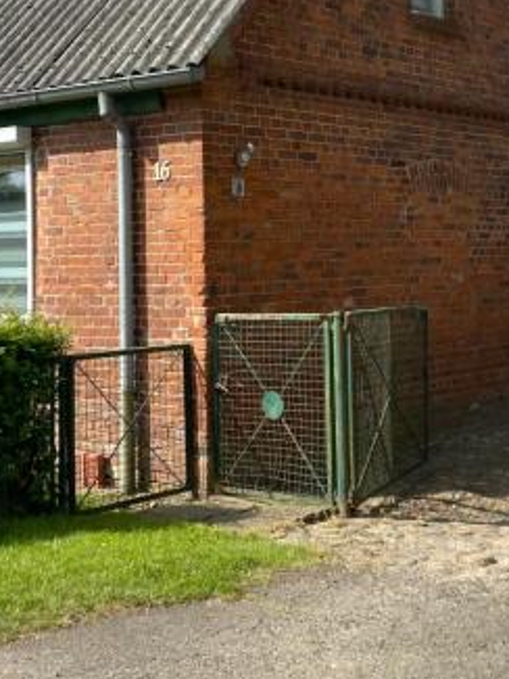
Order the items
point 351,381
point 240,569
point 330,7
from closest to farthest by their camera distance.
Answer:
point 240,569 → point 351,381 → point 330,7

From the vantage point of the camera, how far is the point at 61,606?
6.44 m

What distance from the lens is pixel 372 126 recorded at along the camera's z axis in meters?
10.8

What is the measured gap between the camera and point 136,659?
18.8 feet

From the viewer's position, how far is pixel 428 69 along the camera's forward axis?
11.6m

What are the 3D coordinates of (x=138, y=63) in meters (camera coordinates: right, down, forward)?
(-0.87, -2.06, 8.91)

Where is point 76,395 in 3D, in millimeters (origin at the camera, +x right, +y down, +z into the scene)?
(-1340, 410, 9258)

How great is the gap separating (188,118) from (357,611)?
4.17 metres

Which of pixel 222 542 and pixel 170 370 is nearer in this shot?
pixel 222 542

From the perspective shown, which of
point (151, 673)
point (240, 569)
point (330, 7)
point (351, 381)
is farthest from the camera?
point (330, 7)

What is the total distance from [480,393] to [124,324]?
4.43 metres

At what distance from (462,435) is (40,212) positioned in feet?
15.2

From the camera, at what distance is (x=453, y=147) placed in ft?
39.3

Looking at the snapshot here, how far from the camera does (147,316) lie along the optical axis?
31.3 ft

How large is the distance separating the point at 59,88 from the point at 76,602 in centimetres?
438

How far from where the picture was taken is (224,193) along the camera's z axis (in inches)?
362

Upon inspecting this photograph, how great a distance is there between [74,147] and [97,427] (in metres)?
2.26

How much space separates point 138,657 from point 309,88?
5620mm

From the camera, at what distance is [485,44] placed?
1248 centimetres

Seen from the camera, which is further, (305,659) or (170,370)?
(170,370)

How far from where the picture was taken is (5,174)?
1072 centimetres

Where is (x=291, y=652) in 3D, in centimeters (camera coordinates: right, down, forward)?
(17, 143, 580)

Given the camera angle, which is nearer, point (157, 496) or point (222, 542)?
point (222, 542)
